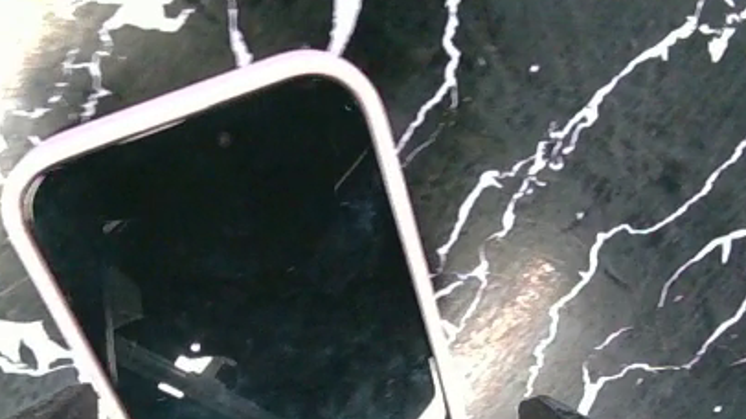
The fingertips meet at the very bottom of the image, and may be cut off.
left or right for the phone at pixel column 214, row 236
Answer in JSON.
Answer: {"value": "left"}
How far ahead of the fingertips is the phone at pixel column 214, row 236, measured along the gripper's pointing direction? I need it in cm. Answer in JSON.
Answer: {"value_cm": 2.3}
